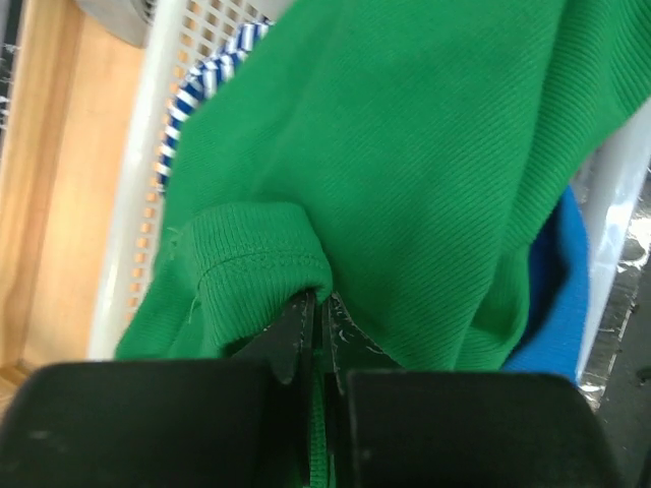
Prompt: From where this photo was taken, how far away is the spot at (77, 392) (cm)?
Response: 3.2 cm.

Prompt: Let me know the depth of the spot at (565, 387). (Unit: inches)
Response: 1.3 in.

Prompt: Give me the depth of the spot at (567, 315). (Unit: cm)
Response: 13.7 cm.

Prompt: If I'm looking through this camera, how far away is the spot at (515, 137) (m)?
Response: 0.110 m.

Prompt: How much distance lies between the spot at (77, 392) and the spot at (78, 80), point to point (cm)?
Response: 49.9 cm.

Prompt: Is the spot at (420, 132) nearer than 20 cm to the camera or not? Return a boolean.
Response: True

